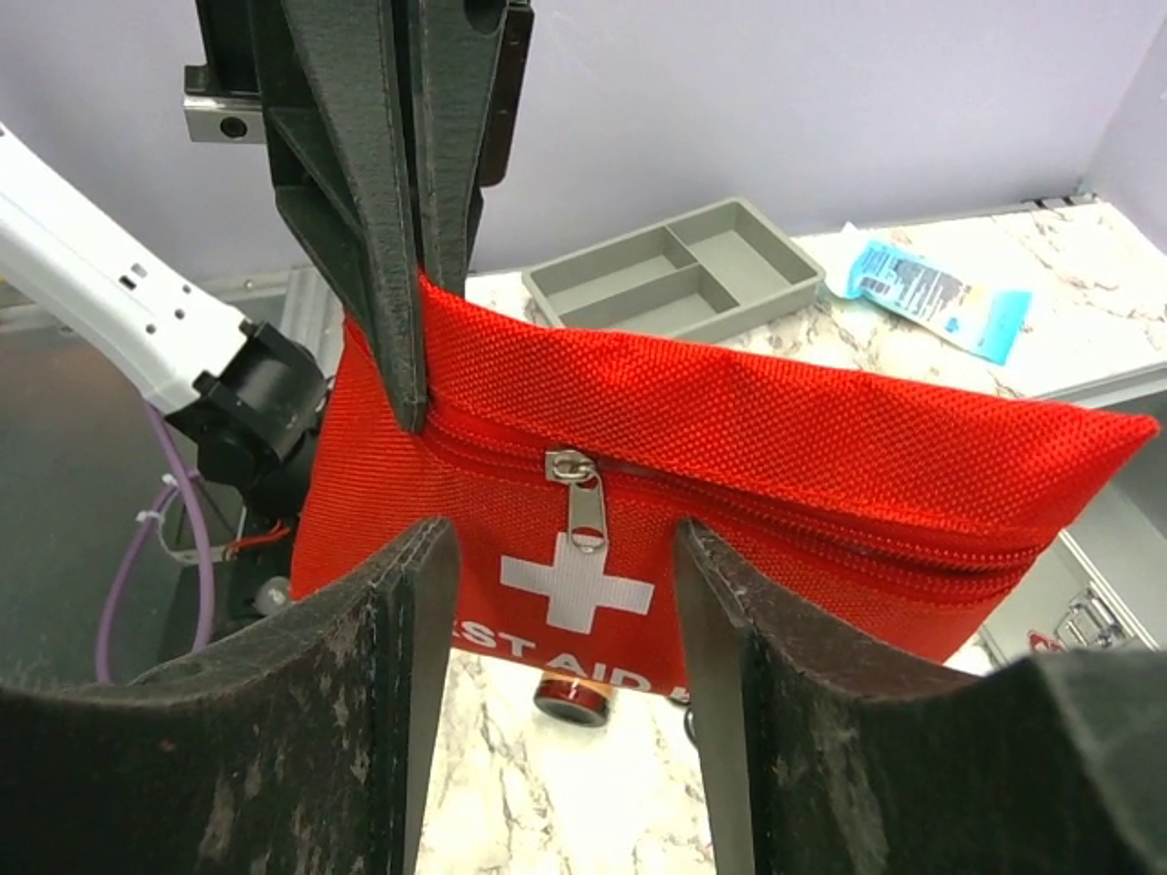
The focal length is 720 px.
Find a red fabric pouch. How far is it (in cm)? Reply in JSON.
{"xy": [901, 502], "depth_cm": 11.6}
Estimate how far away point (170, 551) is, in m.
0.52
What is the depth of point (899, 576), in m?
0.12
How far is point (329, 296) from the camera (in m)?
0.70
